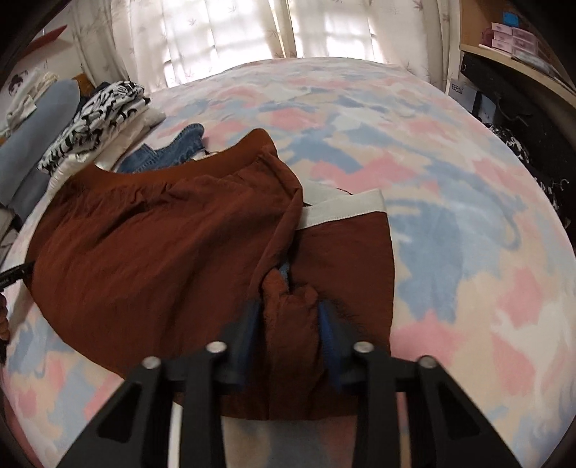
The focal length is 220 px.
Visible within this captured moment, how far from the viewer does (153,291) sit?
0.387ft

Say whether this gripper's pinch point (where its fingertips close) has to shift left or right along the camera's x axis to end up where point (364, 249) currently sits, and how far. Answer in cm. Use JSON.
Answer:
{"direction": "right", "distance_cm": 5.0}

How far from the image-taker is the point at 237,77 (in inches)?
24.09

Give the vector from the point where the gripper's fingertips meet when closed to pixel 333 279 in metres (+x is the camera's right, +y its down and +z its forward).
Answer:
(0.026, -0.018, 0.003)

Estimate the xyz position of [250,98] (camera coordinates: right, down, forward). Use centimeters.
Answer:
(-9.1, -35.2, 42.5)

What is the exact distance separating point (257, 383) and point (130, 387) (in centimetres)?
6.2

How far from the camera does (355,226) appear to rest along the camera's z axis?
0.154 metres

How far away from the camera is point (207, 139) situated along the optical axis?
308 millimetres

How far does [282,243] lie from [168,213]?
0.379 ft

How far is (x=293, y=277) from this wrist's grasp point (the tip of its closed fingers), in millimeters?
20

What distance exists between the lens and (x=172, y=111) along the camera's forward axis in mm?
476

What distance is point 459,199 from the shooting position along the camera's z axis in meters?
0.176

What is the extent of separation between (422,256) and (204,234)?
162mm

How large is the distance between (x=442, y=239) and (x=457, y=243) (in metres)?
0.015

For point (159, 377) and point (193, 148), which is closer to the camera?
point (159, 377)

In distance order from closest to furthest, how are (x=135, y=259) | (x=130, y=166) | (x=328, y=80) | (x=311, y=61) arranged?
(x=135, y=259)
(x=130, y=166)
(x=328, y=80)
(x=311, y=61)

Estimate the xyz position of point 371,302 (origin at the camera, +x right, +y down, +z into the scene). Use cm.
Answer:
(4.9, 3.2, 12.3)

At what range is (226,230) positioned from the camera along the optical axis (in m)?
0.149

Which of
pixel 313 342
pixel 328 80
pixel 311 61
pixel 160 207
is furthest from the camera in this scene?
pixel 311 61

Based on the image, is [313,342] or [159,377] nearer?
[159,377]

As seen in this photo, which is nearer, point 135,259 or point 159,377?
point 159,377

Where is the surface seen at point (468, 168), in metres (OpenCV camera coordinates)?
(0.233, -0.104, 0.202)

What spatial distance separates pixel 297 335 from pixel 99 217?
251 mm

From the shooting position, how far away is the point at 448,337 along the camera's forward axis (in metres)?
0.109

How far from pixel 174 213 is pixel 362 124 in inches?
11.47

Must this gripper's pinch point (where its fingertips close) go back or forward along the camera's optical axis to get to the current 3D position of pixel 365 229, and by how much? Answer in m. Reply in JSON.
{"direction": "forward", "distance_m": 0.023}

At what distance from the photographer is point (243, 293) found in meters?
0.126
